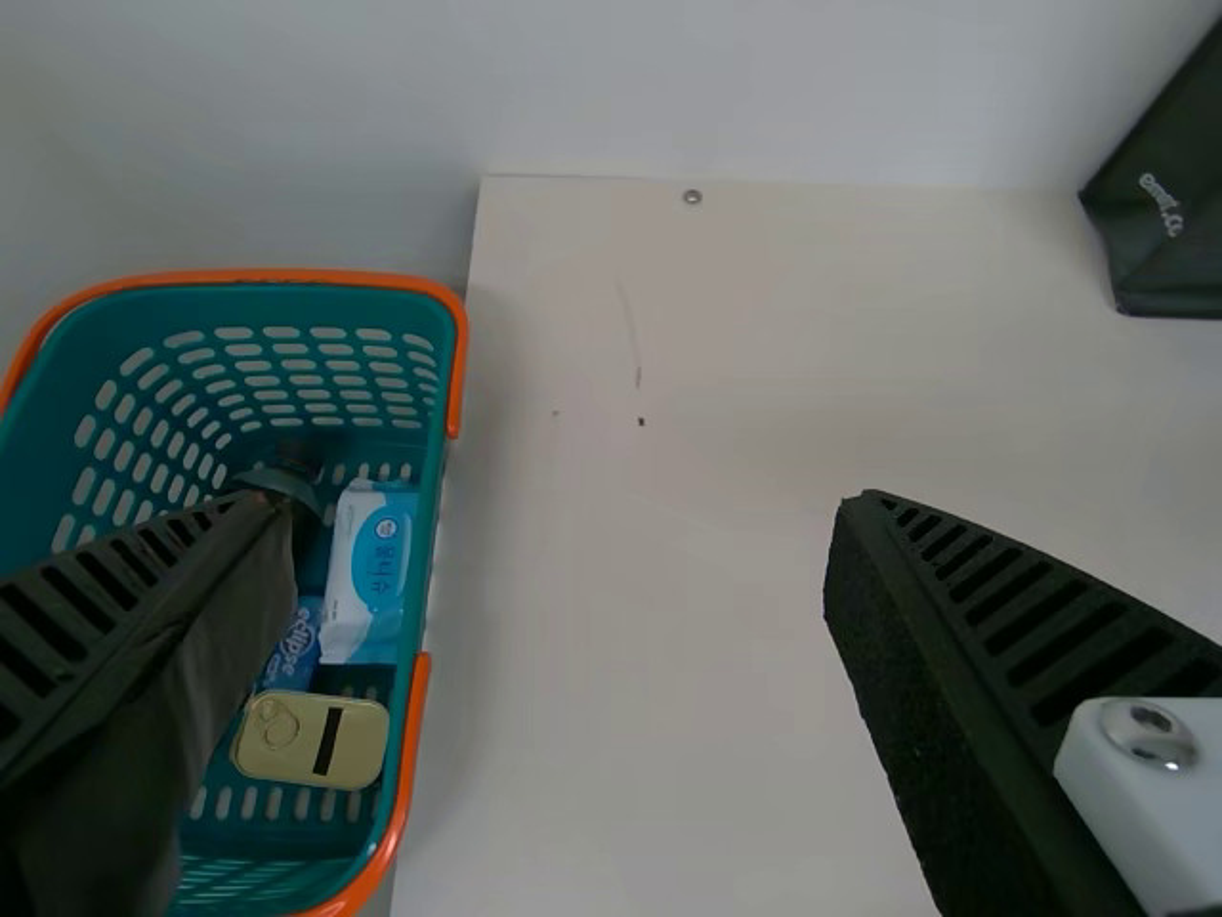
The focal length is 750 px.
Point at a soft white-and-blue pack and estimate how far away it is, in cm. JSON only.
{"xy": [371, 549], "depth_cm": 54.9}
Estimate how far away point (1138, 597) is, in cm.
45.3
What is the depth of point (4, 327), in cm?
59.7
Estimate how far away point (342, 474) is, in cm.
62.3
